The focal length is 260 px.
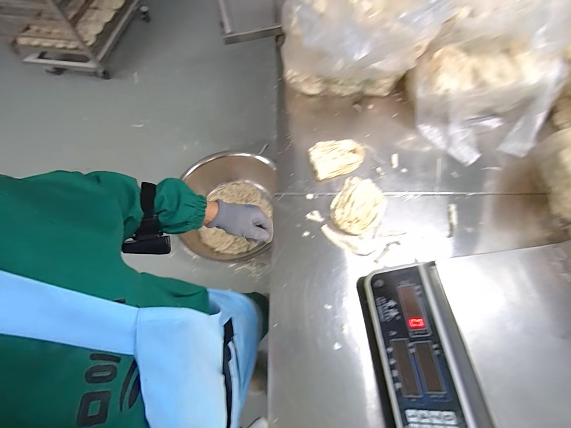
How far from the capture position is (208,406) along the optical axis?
28.1cm

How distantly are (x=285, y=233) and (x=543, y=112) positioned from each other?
0.660 metres

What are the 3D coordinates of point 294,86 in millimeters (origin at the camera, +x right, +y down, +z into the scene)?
(24, -354, 728)

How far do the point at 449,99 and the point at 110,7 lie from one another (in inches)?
92.41

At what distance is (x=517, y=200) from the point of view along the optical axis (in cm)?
68.0

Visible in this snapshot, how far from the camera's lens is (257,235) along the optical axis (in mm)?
489

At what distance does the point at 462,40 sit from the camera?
23.23 inches

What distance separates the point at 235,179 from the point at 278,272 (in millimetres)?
1020

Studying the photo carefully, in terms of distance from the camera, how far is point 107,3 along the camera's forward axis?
1.839 metres

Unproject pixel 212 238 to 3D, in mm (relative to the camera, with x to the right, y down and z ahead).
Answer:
(-383, 130, 1387)

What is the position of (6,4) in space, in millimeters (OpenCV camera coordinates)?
(-1578, -1187, 1484)

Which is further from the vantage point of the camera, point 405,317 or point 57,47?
point 57,47

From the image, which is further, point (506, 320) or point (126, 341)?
point (506, 320)

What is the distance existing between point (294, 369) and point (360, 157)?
487mm

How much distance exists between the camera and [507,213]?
27.06 inches

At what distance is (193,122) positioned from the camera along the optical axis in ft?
6.353

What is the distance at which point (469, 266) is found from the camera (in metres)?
0.429

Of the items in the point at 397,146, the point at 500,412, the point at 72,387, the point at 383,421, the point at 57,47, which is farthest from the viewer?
the point at 57,47

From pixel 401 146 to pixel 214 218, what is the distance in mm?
588

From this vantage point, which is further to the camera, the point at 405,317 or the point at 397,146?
the point at 397,146

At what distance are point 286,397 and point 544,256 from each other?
49.6cm

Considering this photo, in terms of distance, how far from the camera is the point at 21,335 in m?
0.148

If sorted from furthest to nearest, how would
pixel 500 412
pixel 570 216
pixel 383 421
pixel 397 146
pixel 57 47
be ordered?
pixel 57 47, pixel 397 146, pixel 570 216, pixel 383 421, pixel 500 412
